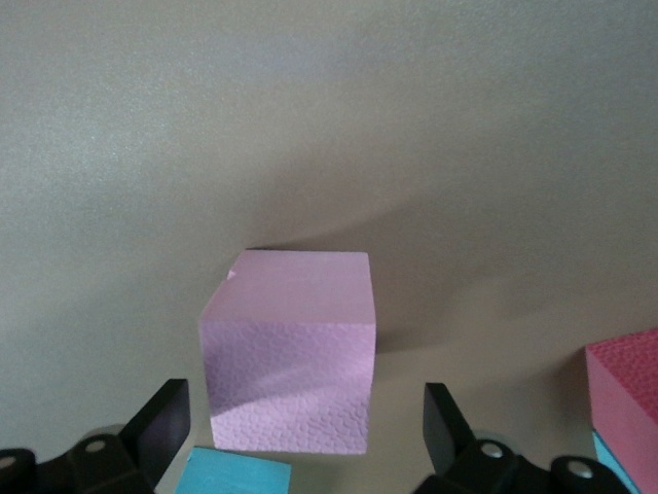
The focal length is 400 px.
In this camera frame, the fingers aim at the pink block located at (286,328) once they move up.
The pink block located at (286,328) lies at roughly 5 inches from the camera.
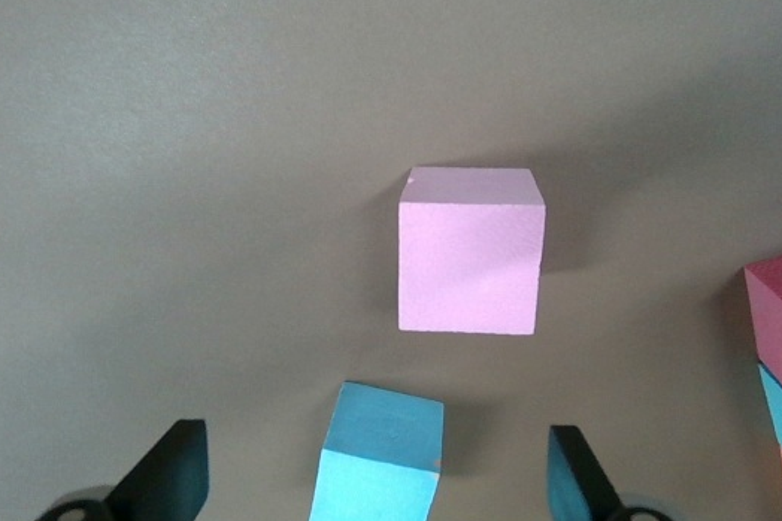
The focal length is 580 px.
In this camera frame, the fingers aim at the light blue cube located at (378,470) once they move down.
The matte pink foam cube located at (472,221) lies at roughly 9 inches from the camera.
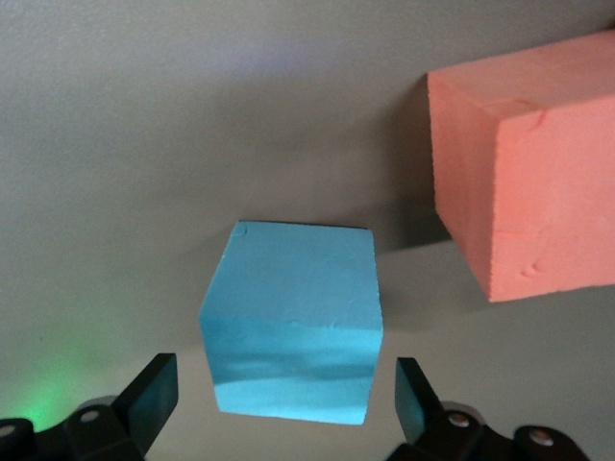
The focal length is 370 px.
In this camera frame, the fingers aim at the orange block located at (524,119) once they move up.
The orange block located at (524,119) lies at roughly 3 inches from the camera.
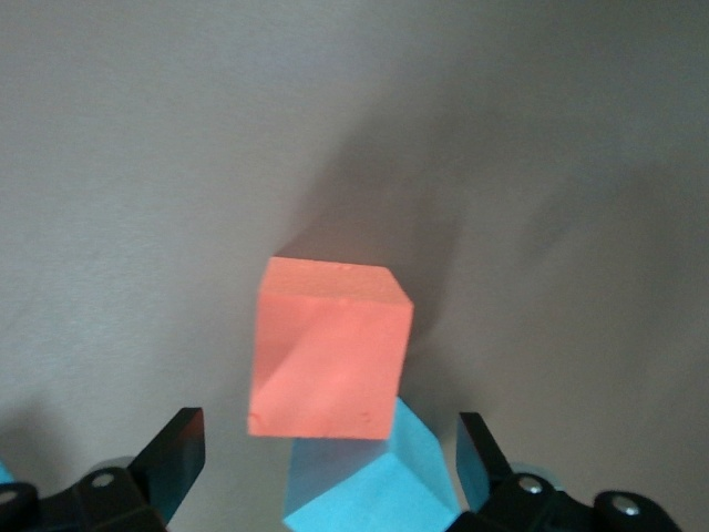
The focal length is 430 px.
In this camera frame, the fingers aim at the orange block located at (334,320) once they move up.
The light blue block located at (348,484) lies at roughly 7 inches from the camera.
